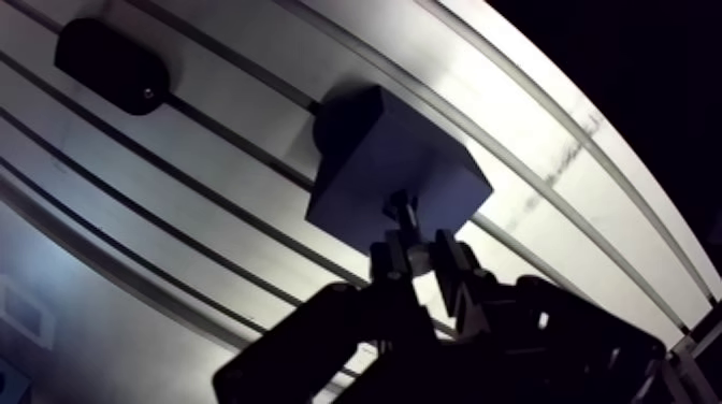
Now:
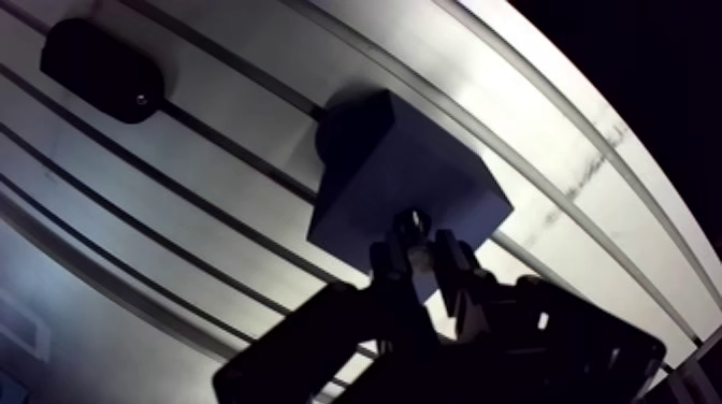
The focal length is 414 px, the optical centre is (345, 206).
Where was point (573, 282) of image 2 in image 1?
[555, 265]
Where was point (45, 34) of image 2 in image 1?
[58, 33]
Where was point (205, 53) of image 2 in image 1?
[208, 50]
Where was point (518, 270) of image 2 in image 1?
[502, 255]
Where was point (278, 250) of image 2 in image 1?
[276, 235]
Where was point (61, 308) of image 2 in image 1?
[66, 295]
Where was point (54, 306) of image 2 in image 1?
[59, 293]
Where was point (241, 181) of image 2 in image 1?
[240, 168]
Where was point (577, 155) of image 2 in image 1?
[555, 143]
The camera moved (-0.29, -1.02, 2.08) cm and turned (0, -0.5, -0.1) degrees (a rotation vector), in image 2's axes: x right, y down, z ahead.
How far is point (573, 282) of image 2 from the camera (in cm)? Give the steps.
In image 1: (555, 265)
Lens distortion: too large to triangulate
Estimated depth ≈ 29.4 cm
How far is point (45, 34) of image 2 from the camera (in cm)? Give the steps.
In image 1: (58, 33)
Lens distortion: too large to triangulate
Estimated depth ≈ 22.3 cm
